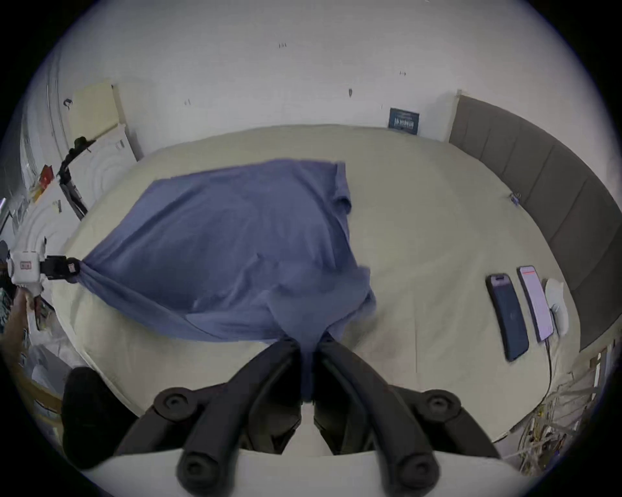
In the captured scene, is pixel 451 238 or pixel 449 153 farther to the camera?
pixel 449 153

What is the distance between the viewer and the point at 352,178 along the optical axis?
393mm

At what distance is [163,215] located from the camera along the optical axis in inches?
11.38

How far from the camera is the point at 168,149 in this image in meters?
0.873

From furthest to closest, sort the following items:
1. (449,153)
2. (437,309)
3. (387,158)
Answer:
(449,153) > (387,158) > (437,309)

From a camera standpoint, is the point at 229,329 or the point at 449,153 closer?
the point at 229,329

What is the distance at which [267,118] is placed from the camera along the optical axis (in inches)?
33.21

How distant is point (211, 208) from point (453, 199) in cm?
51.4

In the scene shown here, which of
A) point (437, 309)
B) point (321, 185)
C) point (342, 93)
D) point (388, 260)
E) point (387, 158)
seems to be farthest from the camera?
point (342, 93)

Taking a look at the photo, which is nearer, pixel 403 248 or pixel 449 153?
pixel 403 248

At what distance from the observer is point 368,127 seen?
2.628ft

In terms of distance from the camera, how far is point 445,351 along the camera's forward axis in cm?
16.2

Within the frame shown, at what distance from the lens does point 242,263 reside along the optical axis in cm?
22.5

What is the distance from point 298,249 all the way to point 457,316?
23.7cm

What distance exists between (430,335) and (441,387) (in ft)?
0.226

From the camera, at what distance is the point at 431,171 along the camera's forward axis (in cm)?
42.9

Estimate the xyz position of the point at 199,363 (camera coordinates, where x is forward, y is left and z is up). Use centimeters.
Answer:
(16.7, 13.4, -13.8)

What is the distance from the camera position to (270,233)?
0.251 m

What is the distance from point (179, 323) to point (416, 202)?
0.448 m

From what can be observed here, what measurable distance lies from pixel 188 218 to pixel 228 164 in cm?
30.7

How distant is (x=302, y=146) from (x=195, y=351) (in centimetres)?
62.2

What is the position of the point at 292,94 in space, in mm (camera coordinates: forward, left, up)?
(737, 96, 807)

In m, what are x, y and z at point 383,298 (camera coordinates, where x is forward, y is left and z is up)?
(0.215, -0.091, -0.062)
